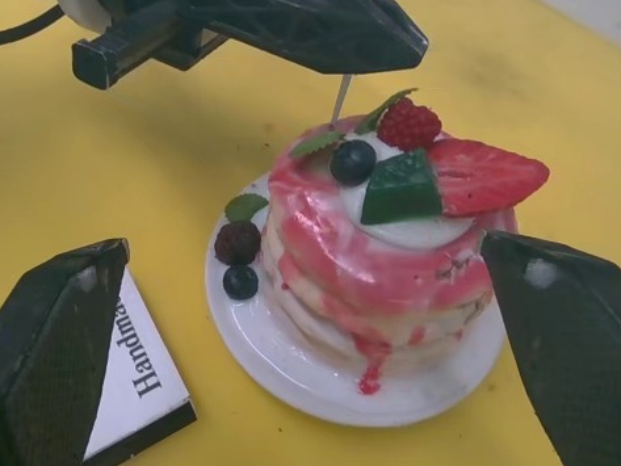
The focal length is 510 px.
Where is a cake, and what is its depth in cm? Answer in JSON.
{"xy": [386, 202], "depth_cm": 14.9}
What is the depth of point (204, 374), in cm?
19.6
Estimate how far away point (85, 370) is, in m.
0.080
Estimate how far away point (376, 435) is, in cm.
18.5
